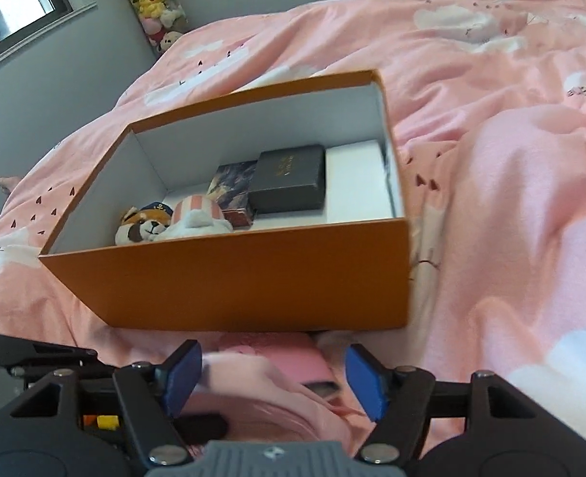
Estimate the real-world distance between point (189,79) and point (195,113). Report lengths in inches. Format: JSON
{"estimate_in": 11.7}
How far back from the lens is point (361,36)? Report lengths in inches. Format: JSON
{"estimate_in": 19.6}
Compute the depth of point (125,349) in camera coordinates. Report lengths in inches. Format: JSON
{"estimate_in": 11.9}
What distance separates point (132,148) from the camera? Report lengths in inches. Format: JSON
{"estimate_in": 15.5}
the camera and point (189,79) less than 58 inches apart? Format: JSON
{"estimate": true}
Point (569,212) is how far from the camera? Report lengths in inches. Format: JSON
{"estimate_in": 7.0}
